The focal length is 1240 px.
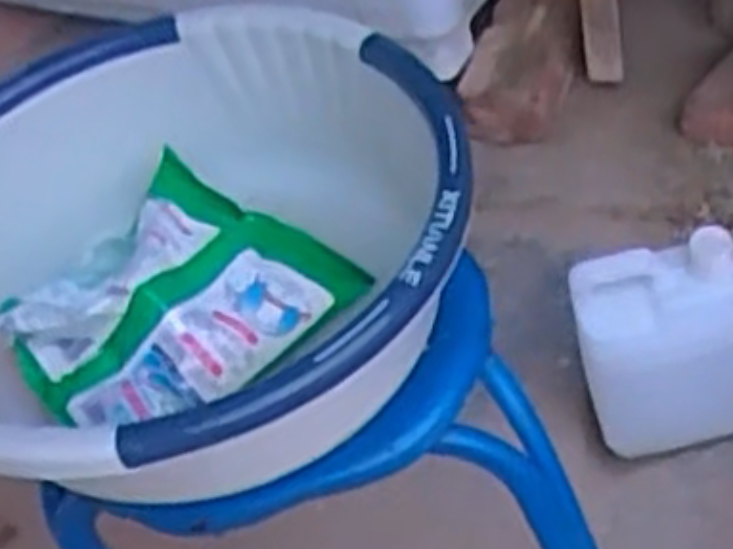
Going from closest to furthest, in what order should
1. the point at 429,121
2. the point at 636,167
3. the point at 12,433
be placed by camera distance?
the point at 12,433, the point at 429,121, the point at 636,167

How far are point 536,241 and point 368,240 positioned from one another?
1.810 ft

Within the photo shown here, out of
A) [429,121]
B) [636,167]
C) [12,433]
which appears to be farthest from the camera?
[636,167]

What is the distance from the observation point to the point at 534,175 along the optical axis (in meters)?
1.462

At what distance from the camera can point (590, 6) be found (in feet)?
4.840

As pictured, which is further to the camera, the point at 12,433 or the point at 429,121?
the point at 429,121

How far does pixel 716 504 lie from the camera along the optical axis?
1.130 meters

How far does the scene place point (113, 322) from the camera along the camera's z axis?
2.589 ft

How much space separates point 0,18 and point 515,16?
716mm

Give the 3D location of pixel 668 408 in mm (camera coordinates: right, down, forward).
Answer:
(277, 124, 1119)

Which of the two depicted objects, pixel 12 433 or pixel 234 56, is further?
pixel 234 56

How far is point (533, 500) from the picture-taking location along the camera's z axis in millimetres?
824

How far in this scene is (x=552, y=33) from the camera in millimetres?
1503

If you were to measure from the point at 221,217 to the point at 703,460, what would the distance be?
552 mm

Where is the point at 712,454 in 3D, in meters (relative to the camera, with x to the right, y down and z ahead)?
(0.329, 0.173, 1.152)

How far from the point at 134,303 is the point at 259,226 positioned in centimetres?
10.6

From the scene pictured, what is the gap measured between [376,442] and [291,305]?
102mm

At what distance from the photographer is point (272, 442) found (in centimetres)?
72.1

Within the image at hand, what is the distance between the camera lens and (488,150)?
4.920 ft

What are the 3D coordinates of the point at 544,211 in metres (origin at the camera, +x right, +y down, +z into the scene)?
(0.208, -0.074, 1.449)

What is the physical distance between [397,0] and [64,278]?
2.524 feet

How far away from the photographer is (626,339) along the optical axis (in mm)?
1062
